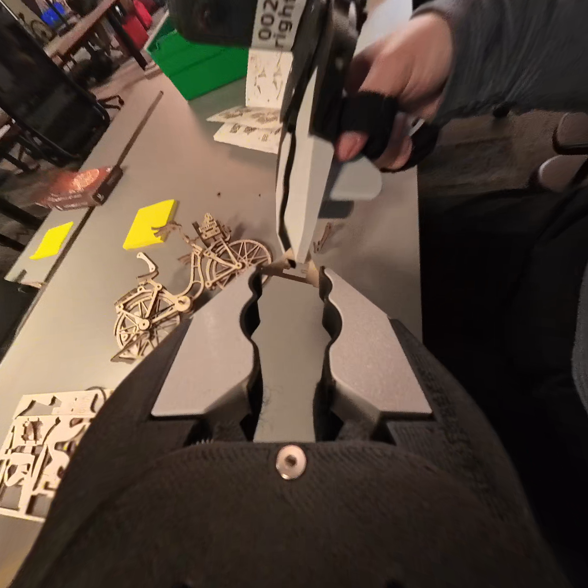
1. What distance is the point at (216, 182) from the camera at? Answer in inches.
15.0 in
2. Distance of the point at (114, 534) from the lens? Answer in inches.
1.6 in
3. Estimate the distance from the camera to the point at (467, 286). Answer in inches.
11.5 in
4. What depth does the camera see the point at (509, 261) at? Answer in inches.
10.7 in
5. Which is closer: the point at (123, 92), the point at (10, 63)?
The point at (10, 63)
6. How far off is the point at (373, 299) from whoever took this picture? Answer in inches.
8.5 in
